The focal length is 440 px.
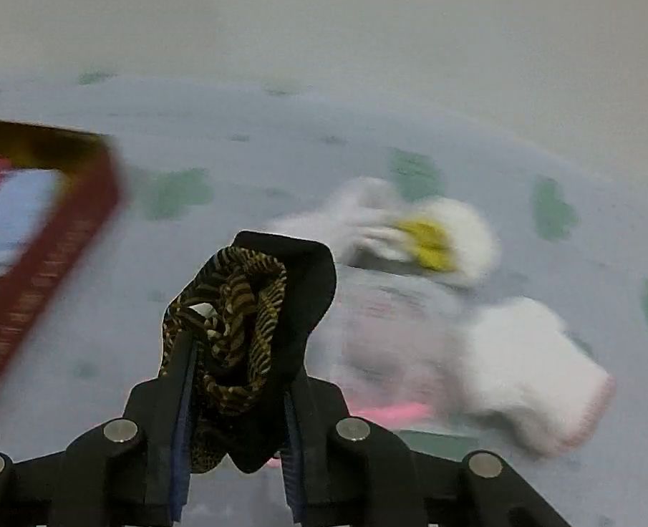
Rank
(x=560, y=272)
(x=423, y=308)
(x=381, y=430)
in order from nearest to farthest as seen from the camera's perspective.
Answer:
1. (x=381, y=430)
2. (x=423, y=308)
3. (x=560, y=272)

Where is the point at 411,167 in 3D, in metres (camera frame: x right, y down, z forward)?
(0.073, -0.076, 0.351)

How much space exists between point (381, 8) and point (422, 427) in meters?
0.31

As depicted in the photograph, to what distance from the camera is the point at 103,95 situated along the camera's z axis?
38.1 cm

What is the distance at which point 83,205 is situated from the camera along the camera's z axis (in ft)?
0.81

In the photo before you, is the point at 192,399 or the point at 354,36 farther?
the point at 354,36

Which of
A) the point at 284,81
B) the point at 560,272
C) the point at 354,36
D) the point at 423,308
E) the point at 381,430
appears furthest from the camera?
the point at 284,81

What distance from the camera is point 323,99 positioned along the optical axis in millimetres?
393

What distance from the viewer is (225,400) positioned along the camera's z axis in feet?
0.31

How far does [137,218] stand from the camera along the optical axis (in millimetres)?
287

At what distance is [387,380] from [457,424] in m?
0.05

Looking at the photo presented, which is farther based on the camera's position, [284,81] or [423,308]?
[284,81]

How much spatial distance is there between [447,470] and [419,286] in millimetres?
198

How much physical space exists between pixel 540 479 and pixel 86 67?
1.823 ft

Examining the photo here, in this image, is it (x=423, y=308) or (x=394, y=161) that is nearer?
(x=423, y=308)

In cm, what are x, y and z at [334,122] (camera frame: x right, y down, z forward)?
(1.1, -12.4, 37.6)

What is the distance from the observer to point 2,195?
23.9 centimetres

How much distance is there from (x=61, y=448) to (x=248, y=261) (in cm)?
16.7

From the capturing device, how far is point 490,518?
60mm

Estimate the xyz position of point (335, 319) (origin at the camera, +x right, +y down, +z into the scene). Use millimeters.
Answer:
(7, 32, 249)

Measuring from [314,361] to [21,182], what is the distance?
231 mm

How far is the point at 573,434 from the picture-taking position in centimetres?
19.0

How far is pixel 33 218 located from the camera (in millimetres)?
232
